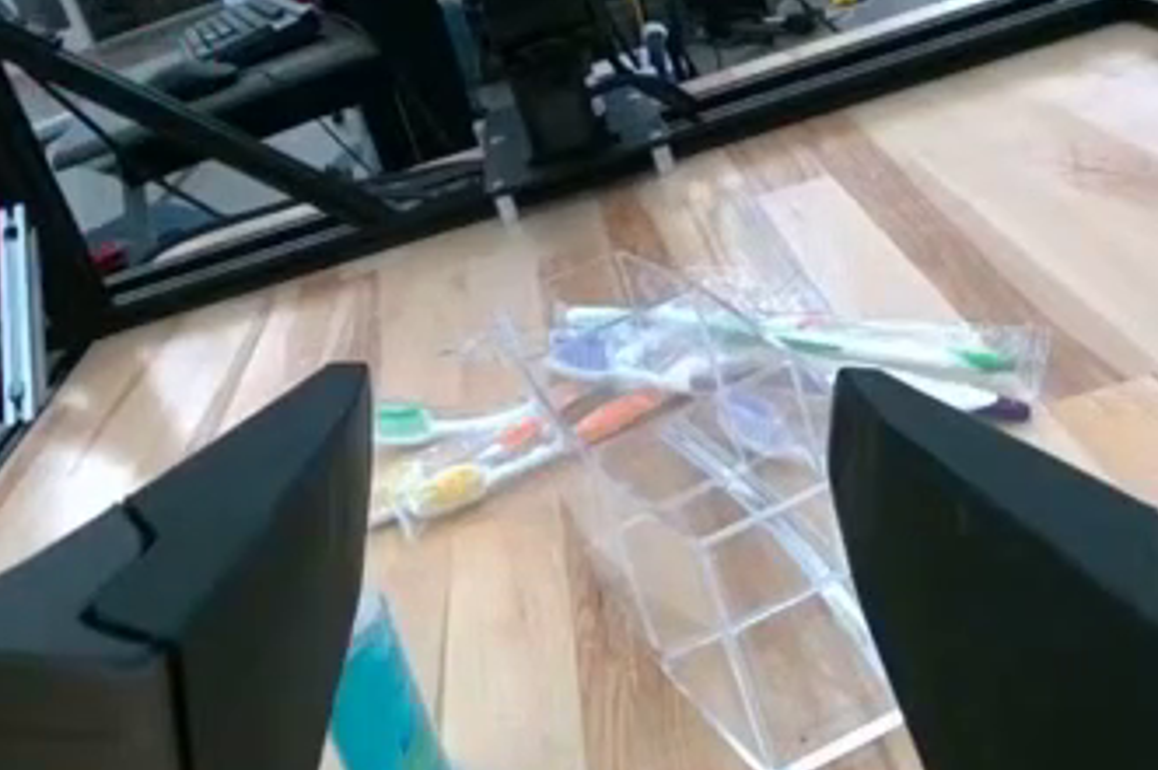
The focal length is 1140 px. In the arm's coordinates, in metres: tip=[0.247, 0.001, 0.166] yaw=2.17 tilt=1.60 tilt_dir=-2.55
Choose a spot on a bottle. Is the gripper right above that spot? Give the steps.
Bottle: at (379, 719)
Where the gripper would land: below the picture
Offset right in the picture: about -0.087 m
Offset up in the picture: about 0.135 m
Picture right, in the arm's axes = (cos(yaw), sin(yaw)) = (cos(2.17), sin(2.17)) = (-0.564, 0.826)
Picture up, in the arm's axes = (-sin(yaw), cos(yaw)) = (-0.826, -0.564)
Move = offset right * picture right + offset up * picture up = -0.087 * (-0.564, 0.826) + 0.135 * (-0.826, -0.564) = (-0.062, -0.148) m
New position = tip + move = (0.247, 0.001) + (-0.062, -0.148) = (0.185, -0.147) m
Distance to move = sqrt((-0.062)^2 + (-0.148)^2) = 0.160 m
Lined up (within 0.02 m)? 0.160 >= 0.02, so no
